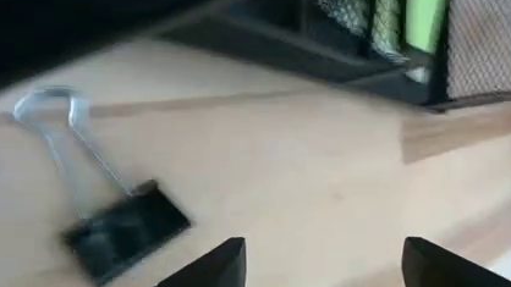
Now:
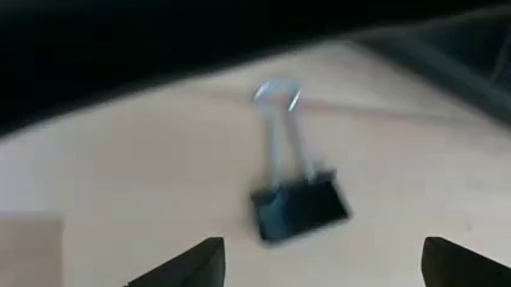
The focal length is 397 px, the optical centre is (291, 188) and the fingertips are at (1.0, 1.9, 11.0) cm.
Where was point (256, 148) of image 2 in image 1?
[48, 178]
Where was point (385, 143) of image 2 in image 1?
[209, 134]
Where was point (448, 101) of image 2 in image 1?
[263, 76]
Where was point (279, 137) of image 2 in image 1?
[73, 158]
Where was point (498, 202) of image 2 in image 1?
[355, 164]
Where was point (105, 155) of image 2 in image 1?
out of view
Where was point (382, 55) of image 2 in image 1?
[174, 43]
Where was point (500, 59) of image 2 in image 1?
[303, 16]
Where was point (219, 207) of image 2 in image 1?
[25, 260]
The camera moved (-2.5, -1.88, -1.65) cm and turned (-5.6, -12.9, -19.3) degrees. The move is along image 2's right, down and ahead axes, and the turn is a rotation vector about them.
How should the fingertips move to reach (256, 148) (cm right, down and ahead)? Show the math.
In image 1: (48, 178)
Lens distortion: small
With the camera's turn undone = (48, 178) rotated by (5.6, 12.9, 19.3) degrees = (175, 83)
Parallax in x = 175 - 256 = -81 px
Pixels from centre = 175 - 291 = -116 px
Depth = (focal length * move right - pixels from centre * move ahead) / parallax = (397 * (-2.5) - (-116) * (-1.65)) / (-81) = (-992.5 - 191.4) / (-81) = -1183.9 / (-81) = 14.6 cm
Right of the camera = (x - centre x) * depth / focal length = (256 - 291) * 14.6 / 397 = -1.3 cm
Down from the camera = (y - centre y) * depth / focal length = (148 - 188) * 14.6 / 397 = -1.5 cm
Offset = (right, down, depth) - fingertips = (-1.3, -1.5, 14.6) - (1.0, 1.9, 11.0) = (-2.3, -3.4, 3.6) cm
Between the fingers? no
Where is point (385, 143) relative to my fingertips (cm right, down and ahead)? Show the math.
In image 1: (209, 134)
Lens distortion: small
With the camera's turn undone = (209, 134) rotated by (5.6, 12.9, 19.3) degrees = (326, 86)
Parallax in x = 326 - 385 = -59 px
Pixels from centre = 326 - 291 = 35 px
Depth = (focal length * move right - pixels from centre * move ahead) / parallax = (397 * (-2.5) - 35 * (-1.65)) / (-59) = (-992.5 - (-57.75)) / (-59) = -934.75 / (-59) = 15.8 cm
Right of the camera = (x - centre x) * depth / focal length = (385 - 291) * 15.8 / 397 = 3.7 cm
Down from the camera = (y - centre y) * depth / focal length = (143 - 188) * 15.8 / 397 = -1.8 cm
Offset = (right, down, depth) - fingertips = (3.7, -1.8, 15.8) - (1.0, 1.9, 11.0) = (2.7, -3.7, 4.8) cm
Between the fingers? no
